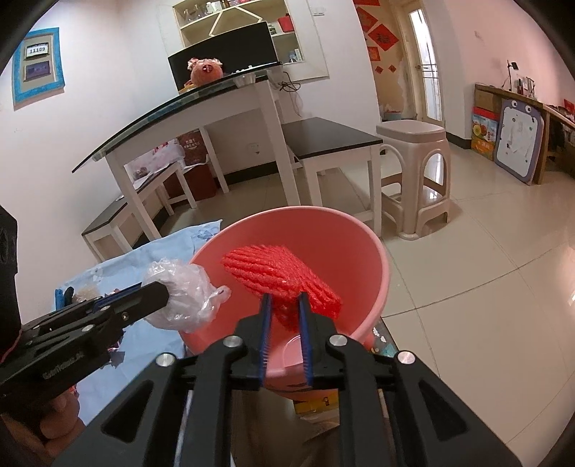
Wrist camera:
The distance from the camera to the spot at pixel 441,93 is 154 cm.
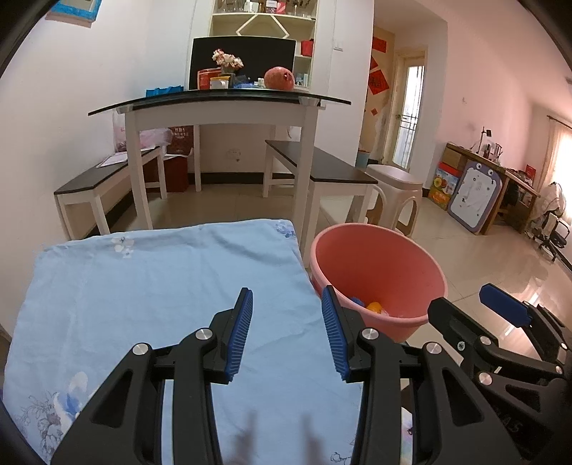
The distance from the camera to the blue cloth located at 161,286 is 26 cm.
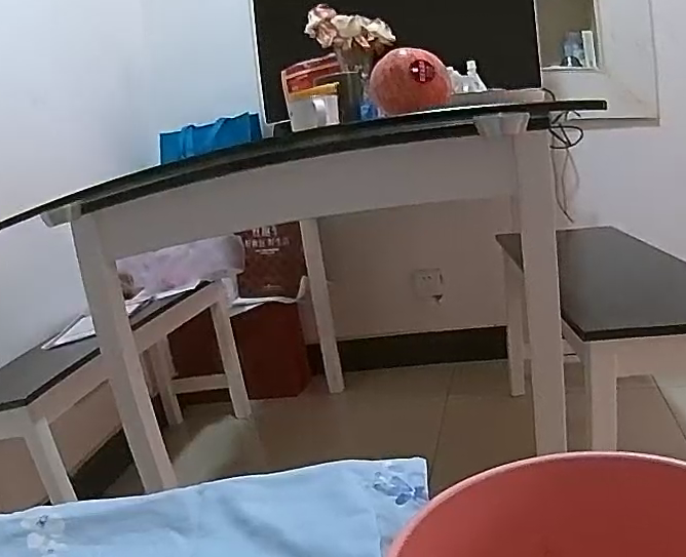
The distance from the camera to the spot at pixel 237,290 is 195 cm.
